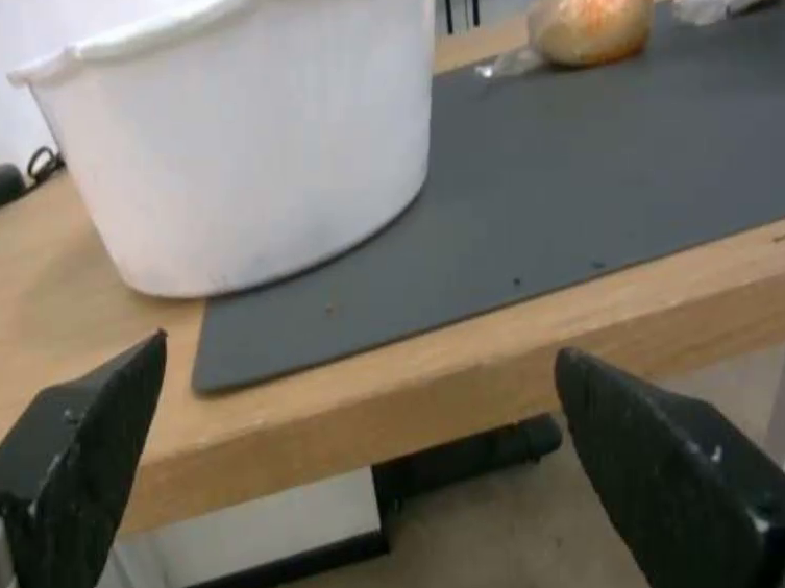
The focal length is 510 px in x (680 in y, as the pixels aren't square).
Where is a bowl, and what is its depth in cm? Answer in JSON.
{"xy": [246, 133], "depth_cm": 20.6}
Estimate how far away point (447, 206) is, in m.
0.262
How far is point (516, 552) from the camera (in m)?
1.075
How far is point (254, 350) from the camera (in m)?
0.209
